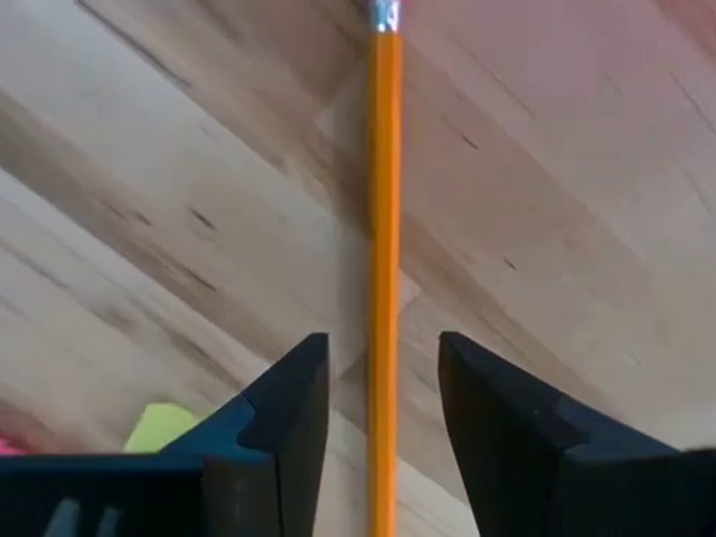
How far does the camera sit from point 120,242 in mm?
120

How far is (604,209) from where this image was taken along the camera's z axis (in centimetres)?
12.3

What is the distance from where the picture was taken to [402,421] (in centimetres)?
13.9

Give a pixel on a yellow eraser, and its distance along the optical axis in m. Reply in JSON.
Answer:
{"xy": [164, 425], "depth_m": 0.135}

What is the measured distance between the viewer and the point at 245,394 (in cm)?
7.4

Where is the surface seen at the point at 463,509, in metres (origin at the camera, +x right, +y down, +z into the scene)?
(0.032, 0.073, 0.147)

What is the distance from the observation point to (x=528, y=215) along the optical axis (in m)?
0.123

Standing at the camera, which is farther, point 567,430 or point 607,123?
point 607,123

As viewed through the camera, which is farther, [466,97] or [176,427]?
[176,427]

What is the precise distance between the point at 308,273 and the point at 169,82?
56mm

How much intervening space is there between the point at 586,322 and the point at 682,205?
3.8cm

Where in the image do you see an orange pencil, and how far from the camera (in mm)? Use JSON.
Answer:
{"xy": [384, 224], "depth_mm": 121}

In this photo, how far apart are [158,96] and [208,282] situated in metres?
0.047

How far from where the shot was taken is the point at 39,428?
0.445 ft

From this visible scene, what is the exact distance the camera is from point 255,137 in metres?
0.116

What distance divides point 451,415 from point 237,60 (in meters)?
0.092

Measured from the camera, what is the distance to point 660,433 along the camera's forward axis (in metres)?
0.142

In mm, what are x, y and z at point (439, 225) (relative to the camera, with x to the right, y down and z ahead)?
(20, -11, 122)
